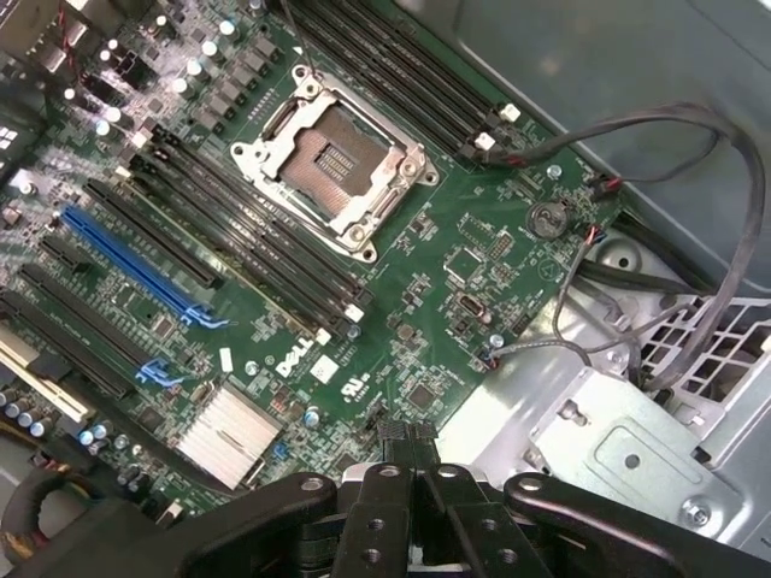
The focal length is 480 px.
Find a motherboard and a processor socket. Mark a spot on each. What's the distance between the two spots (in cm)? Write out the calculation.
Motherboard: at (266, 258), depth ≈ 26.6 cm
Processor socket: at (328, 159), depth ≈ 26.8 cm
Gap across the image ≈ 6.6 cm
Depth gap = 26.8 - 26.6 = 0.2 cm
Straight-line distance = sqrt(gap across the image^2 + depth gap^2) = sqrt(6.6^2 + 0.2^2) = 6.6 cm
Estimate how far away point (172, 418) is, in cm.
27.6
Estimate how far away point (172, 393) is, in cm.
27.5
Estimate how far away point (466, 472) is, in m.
0.113
